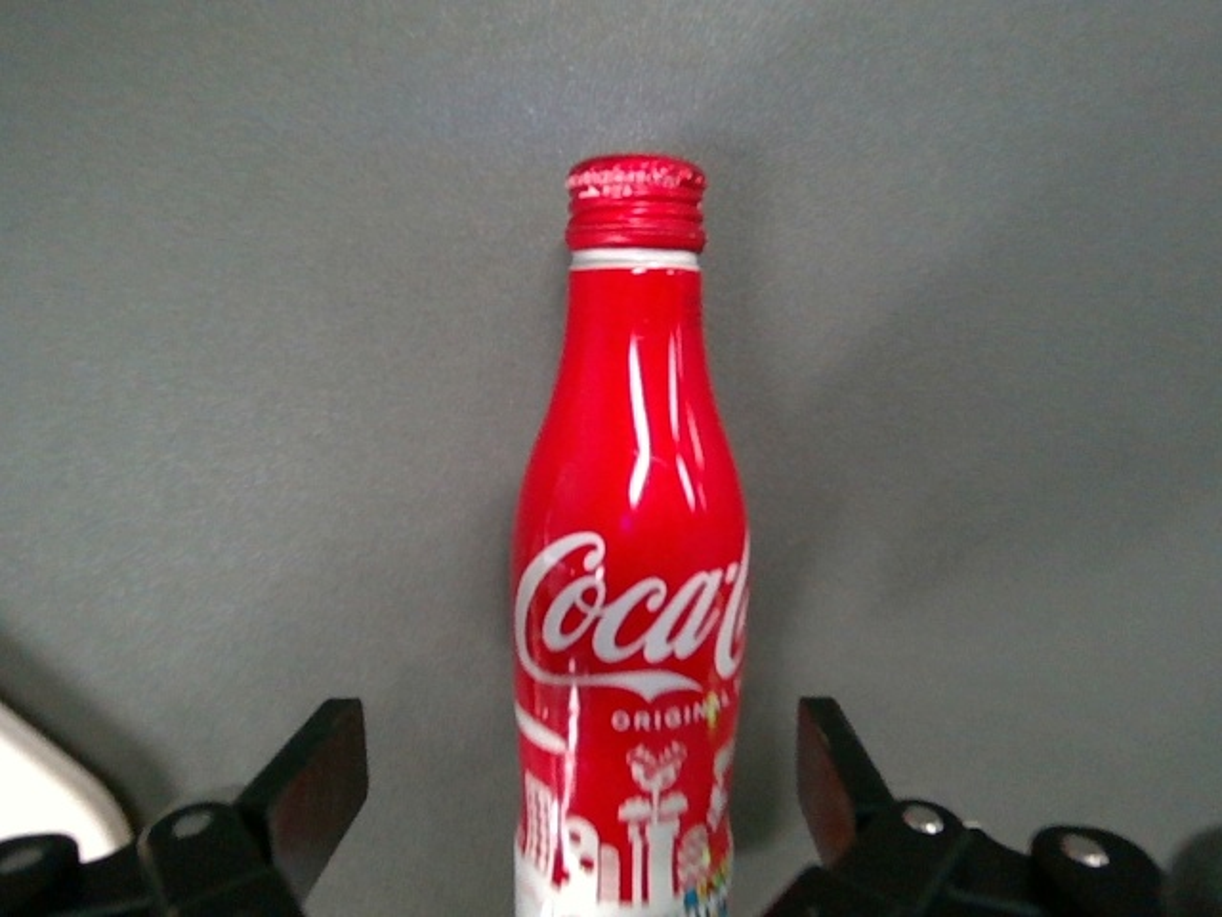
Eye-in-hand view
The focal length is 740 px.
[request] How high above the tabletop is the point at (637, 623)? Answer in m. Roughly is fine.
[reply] Approximately 0.06 metres.
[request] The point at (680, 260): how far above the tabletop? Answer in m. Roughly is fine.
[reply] Approximately 0.04 metres.
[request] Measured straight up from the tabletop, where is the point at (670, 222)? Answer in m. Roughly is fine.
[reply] Approximately 0.04 metres.
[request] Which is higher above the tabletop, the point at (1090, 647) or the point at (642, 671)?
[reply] The point at (642, 671).
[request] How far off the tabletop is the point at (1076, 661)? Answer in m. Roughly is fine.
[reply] Approximately 0.00 metres.
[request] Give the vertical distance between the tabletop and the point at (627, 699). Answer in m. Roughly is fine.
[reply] Approximately 0.06 metres.
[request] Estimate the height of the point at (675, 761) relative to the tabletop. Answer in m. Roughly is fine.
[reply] Approximately 0.06 metres.
